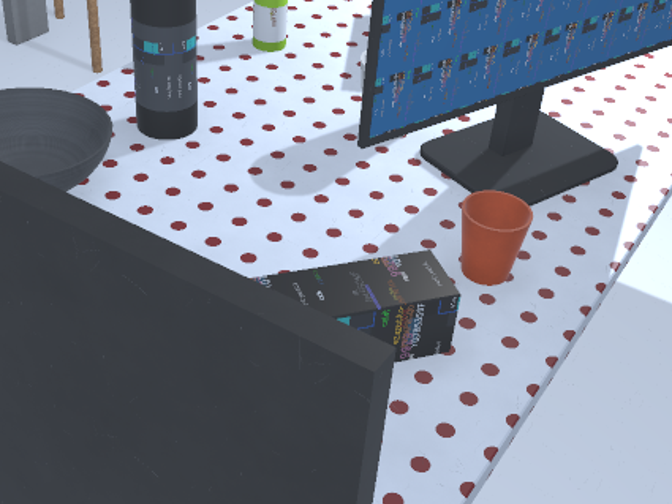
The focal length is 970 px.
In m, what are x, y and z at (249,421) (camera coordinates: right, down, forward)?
(-0.045, 0.087, 0.501)

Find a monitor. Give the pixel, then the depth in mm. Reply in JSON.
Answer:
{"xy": [522, 8], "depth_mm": 1076}

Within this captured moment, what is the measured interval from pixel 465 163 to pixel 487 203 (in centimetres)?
17.9

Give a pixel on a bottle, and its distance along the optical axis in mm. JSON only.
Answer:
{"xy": [163, 26], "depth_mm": 1121}

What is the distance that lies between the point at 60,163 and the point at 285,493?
73.1 cm

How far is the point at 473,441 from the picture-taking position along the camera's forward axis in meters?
0.852

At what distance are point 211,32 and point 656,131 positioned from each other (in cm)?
66.6

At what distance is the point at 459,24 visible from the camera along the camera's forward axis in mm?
1025

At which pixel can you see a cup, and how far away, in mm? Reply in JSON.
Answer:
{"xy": [489, 245], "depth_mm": 988}

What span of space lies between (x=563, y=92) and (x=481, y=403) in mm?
662

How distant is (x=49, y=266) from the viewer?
531mm

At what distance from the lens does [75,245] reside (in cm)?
50.8

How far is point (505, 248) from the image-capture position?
991 mm

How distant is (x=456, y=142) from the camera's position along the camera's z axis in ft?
4.075

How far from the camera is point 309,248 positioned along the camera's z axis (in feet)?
3.467

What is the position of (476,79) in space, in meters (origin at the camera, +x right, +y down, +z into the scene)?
(0.159, -0.195, 1.093)

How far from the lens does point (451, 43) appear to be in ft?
3.392
